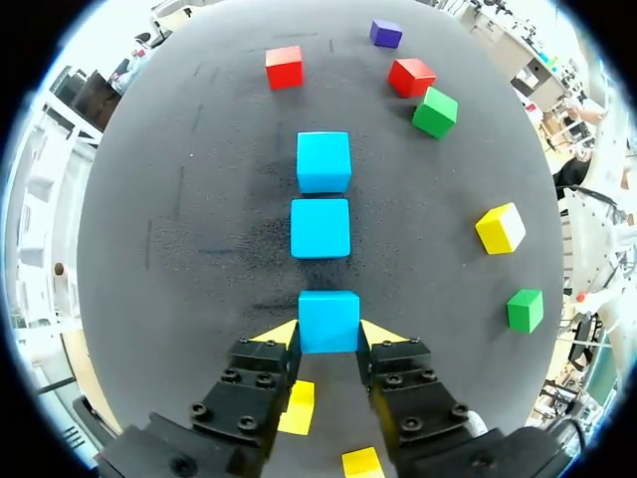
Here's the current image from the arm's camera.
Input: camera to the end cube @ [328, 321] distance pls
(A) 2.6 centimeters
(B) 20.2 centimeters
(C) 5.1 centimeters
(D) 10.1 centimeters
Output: D
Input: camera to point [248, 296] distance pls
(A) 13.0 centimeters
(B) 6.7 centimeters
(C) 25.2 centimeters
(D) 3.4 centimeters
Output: A
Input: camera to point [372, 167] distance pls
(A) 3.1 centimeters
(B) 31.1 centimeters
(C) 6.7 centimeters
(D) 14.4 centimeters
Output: D
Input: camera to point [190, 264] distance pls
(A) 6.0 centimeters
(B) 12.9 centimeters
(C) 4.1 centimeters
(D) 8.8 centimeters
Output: B
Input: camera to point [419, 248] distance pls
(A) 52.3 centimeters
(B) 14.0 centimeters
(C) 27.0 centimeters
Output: B
